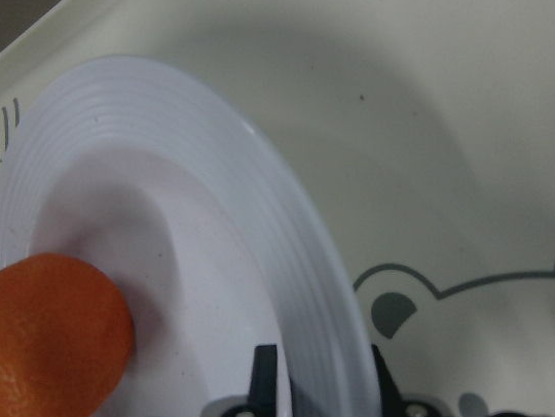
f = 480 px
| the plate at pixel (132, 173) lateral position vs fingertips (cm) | left by 6.8 |
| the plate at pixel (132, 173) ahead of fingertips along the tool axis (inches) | 1.1 |
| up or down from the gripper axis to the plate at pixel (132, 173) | up |
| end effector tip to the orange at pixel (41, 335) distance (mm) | 96 |
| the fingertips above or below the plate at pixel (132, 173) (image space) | below |
